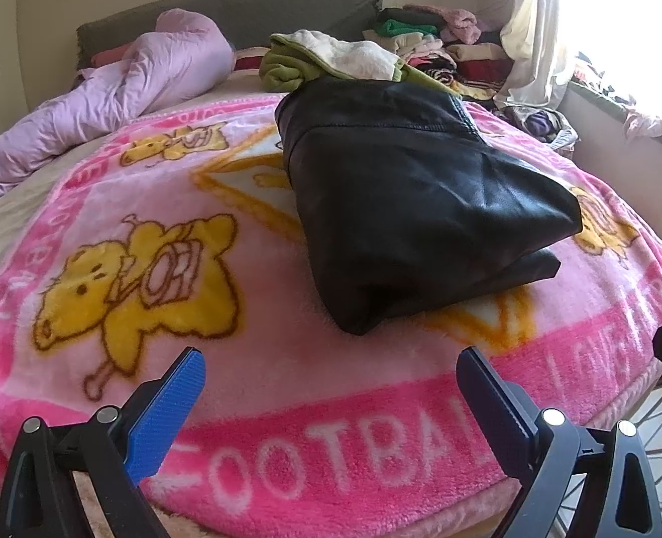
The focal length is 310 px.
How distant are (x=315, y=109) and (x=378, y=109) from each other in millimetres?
67

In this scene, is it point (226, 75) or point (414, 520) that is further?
point (226, 75)

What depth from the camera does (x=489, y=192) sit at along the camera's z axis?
18.4 centimetres

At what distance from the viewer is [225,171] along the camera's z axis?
390 mm

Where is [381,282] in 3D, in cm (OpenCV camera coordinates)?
(3.0, 0.8, 18.0)

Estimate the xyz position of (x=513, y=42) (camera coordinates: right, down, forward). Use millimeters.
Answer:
(1212, -1490, 1366)

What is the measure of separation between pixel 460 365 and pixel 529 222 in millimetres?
124

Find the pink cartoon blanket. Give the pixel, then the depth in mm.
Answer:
(139, 338), 188 mm

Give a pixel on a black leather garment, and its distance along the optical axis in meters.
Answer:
(410, 198), 0.181 meters

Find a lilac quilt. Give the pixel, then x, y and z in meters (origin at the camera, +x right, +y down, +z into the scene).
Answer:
(119, 102), at (-0.625, -0.491, 0.658)

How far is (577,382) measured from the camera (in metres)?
0.182

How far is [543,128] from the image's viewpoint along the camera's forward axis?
1278mm

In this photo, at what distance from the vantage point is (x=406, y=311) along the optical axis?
0.699ft

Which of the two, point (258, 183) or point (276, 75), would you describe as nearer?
point (258, 183)

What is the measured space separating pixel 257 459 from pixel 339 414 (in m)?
0.057

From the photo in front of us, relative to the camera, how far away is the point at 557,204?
0.181 metres

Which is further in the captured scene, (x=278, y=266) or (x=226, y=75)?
(x=226, y=75)

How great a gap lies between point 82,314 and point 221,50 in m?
1.191

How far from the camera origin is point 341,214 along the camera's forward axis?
0.185m

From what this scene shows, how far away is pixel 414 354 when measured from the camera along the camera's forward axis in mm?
202
